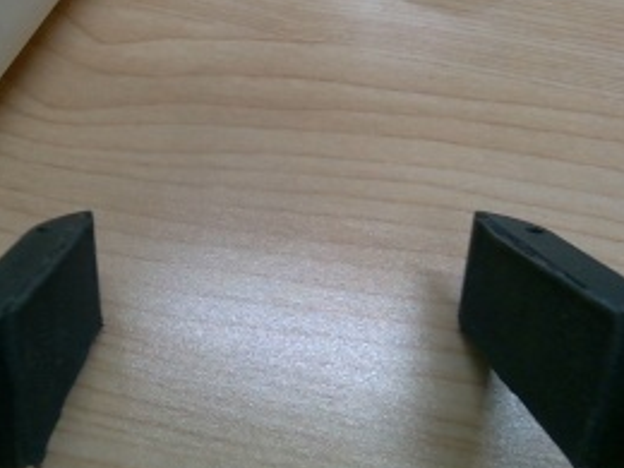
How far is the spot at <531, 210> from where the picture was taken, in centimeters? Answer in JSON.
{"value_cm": 12.6}
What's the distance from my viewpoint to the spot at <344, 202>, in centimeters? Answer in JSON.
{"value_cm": 12.0}
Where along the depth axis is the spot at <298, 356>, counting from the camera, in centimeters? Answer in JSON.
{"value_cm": 10.4}
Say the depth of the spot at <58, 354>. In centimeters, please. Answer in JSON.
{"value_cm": 7.0}
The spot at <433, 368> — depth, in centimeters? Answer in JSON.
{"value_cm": 10.7}
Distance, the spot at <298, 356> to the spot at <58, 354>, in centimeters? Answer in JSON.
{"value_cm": 4.7}
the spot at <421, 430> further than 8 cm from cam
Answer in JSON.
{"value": true}
